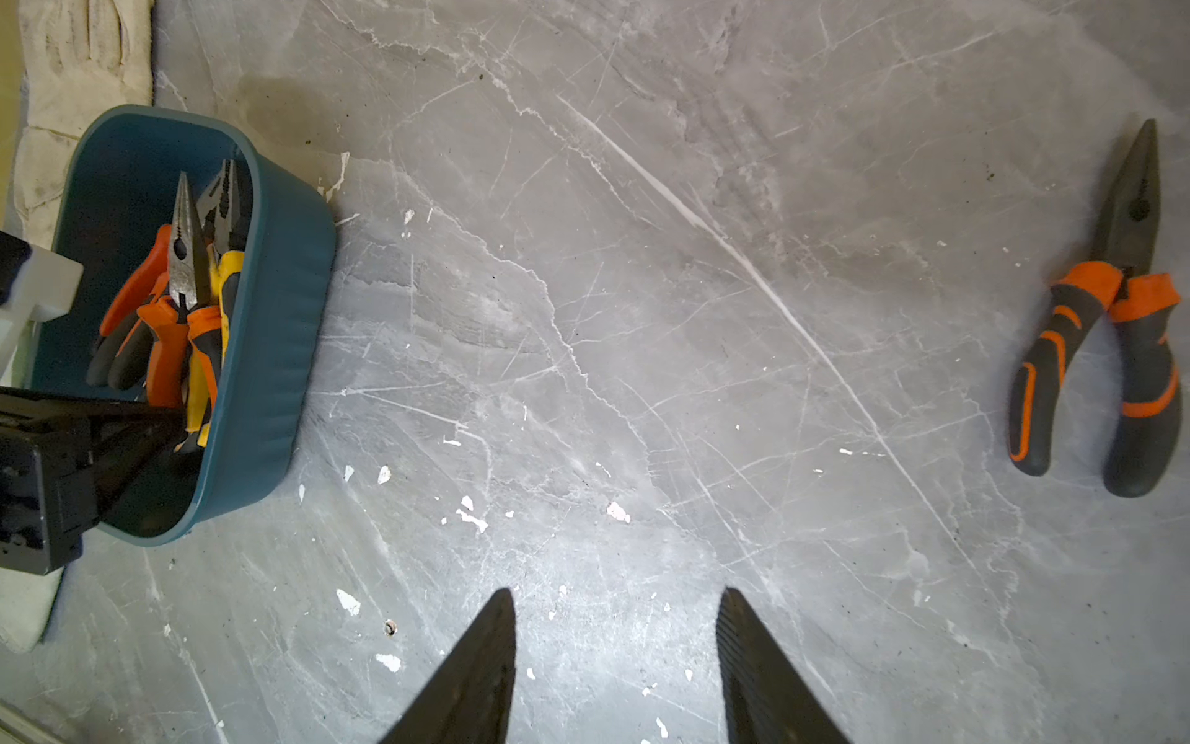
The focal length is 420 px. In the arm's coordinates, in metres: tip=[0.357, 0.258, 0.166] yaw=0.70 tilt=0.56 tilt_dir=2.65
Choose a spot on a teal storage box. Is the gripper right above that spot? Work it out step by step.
Teal storage box: at (138, 146)
Going straight down, the gripper lands at: (669, 481)
Offset right in the picture ≈ -0.332 m
Offset up in the picture ≈ 0.196 m
Picture right, in the arm's axes = (cos(yaw), sin(yaw)) = (cos(0.70), sin(0.70)) = (0.765, 0.644)
Picture up, in the arm's axes = (-sin(yaw), cos(yaw)) = (-0.644, 0.765)
Move = offset right × picture right + offset up × picture up = -0.332 × (0.765, 0.644) + 0.196 × (-0.644, 0.765) = (-0.380, -0.064) m
Target = tip + move = (0.357, 0.258) + (-0.380, -0.064) = (-0.023, 0.194) m
Length of the move = √((-0.380)² + (-0.064)²) = 0.385 m
Lined up (within 0.02 m)? 0.385 ≥ 0.02, so no
